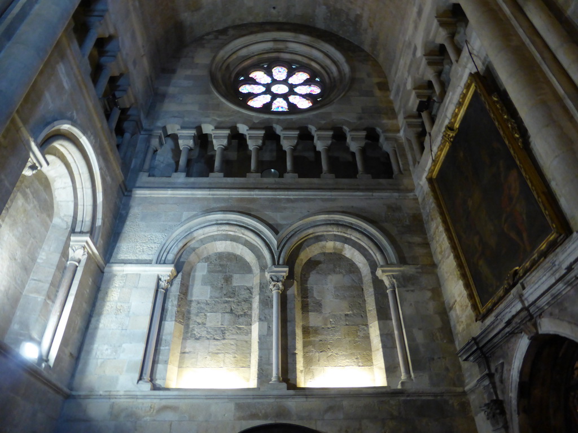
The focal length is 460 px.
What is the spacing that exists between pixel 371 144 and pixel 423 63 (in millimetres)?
2217

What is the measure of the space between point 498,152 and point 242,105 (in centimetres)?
679

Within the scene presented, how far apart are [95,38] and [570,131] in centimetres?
753

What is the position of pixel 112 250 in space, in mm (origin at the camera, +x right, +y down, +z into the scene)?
(-3178, 603, 8203)

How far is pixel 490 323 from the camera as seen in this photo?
19.9 ft

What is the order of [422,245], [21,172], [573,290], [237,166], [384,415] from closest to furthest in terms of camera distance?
[573,290], [21,172], [384,415], [422,245], [237,166]

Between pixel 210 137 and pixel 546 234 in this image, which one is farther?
pixel 210 137

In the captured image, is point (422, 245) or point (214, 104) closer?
point (422, 245)

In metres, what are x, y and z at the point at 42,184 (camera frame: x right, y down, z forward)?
(-3.87, -0.50, 7.18)

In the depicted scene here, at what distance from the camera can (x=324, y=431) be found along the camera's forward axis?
6.46 metres

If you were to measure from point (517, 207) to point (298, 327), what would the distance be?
391cm

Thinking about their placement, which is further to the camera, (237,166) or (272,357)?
(237,166)

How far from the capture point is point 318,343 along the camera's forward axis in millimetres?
7676

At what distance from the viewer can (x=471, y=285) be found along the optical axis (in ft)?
21.6

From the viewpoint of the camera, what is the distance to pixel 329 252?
8.82 metres

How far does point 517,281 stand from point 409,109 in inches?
225

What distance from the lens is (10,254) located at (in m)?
6.25

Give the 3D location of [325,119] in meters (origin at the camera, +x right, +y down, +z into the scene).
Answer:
(0.86, -2.29, 10.75)

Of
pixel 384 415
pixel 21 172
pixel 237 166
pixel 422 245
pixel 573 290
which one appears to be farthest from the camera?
pixel 237 166

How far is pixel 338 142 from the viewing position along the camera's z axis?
11008 millimetres

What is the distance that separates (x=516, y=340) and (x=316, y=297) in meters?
3.40

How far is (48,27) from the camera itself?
5656 millimetres

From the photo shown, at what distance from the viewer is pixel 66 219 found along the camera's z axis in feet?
24.4
